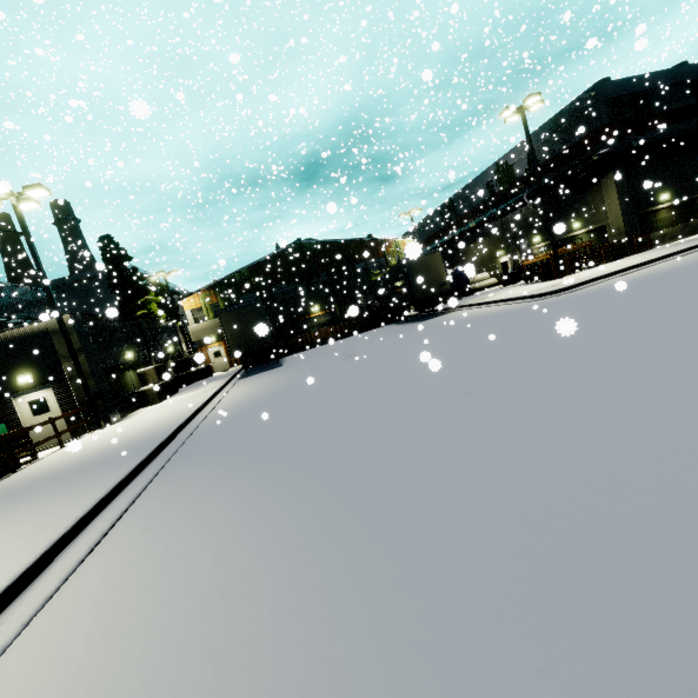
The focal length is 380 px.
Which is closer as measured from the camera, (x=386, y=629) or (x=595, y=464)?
(x=386, y=629)

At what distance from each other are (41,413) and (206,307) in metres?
21.5

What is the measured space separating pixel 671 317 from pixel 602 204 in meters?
22.9

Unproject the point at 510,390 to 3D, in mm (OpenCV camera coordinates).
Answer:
(2633, 674, 6081)

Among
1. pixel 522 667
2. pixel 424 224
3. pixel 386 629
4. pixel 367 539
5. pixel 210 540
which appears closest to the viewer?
pixel 522 667

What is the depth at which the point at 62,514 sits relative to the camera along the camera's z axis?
5.84 m

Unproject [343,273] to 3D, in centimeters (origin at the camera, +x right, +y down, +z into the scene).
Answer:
(-57, -772, 3874)

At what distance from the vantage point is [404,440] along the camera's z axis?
209 inches

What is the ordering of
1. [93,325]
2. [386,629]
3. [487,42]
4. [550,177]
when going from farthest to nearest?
[550,177] → [93,325] → [487,42] → [386,629]

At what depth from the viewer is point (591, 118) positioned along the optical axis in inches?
955

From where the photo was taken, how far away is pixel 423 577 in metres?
2.68

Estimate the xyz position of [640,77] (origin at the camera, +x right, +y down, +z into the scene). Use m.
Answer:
(18.83, -17.52, 24.03)

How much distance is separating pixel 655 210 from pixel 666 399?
2881 cm

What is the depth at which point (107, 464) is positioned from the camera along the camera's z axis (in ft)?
28.0

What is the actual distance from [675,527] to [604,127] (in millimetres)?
29778

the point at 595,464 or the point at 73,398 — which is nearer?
the point at 595,464

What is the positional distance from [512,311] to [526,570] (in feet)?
49.4

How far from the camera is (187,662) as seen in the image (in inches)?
101

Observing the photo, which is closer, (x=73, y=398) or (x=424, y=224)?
(x=73, y=398)

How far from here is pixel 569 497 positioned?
3046 millimetres

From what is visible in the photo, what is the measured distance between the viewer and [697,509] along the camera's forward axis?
252 cm

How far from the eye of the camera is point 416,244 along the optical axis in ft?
11.3

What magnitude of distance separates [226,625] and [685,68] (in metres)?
38.0
